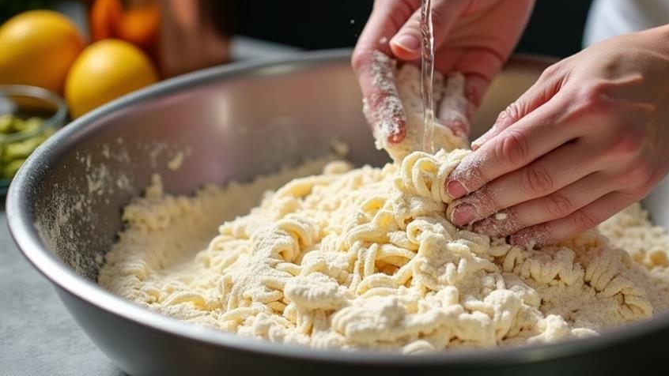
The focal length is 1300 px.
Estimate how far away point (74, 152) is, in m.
0.879
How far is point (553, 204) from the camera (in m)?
0.788
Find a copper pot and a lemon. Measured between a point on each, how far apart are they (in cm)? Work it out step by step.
Copper pot: pixel (157, 1), depth: about 116.8 cm
Lemon: pixel (106, 75), depth: about 110.2 cm
Gap across the image: about 7.6 cm
Depth gap = 116.8 - 110.2 = 6.6 cm
Distance = sqrt(gap across the image^2 + depth gap^2) = sqrt(7.6^2 + 6.6^2) = 10.1 cm
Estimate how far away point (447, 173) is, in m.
0.802
